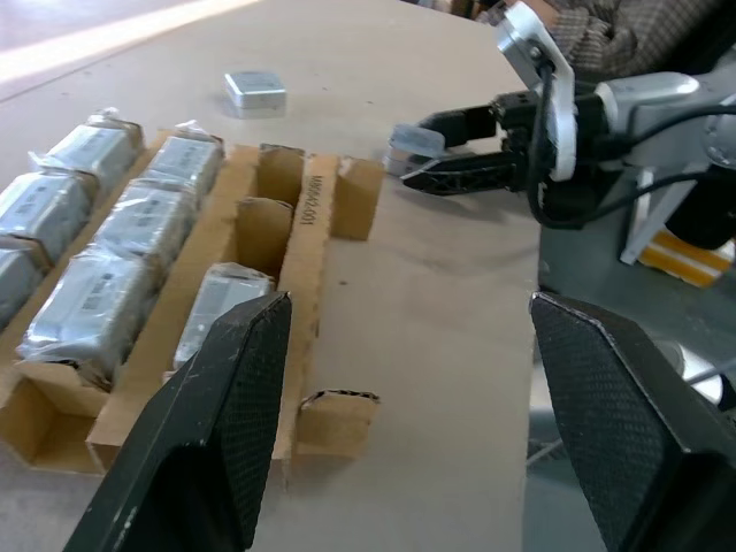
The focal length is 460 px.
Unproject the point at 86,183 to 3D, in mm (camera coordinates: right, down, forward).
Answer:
(-126, -44, 200)

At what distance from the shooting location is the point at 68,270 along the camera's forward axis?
15.8 cm

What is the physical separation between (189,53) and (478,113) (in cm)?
26.8

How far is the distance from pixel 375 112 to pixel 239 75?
0.11m

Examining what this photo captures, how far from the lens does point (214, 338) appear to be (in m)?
0.08

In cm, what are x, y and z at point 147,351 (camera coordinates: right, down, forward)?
(-7.6, 2.4, 15.6)

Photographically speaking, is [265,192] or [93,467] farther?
[265,192]

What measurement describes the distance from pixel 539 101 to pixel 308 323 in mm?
196

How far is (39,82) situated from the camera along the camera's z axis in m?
0.33

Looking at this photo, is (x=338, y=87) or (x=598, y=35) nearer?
(x=338, y=87)

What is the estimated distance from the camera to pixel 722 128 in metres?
0.27

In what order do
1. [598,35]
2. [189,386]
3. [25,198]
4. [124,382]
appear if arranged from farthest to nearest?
[598,35]
[25,198]
[124,382]
[189,386]

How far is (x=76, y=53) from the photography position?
1.208ft

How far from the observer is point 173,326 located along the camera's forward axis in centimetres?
16.3

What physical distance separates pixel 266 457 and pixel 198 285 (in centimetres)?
11.2

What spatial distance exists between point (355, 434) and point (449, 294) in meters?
0.11

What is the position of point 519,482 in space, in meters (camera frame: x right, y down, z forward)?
(0.059, 0.080, 0.178)

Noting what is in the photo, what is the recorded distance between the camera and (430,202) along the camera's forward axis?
0.990 feet

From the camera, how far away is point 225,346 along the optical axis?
7.3 centimetres

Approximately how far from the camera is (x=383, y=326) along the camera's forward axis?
222 mm

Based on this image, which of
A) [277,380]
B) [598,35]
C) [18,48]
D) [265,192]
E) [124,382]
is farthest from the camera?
[598,35]

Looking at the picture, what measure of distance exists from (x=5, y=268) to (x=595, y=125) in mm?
314

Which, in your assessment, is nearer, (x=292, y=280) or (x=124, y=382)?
(x=124, y=382)
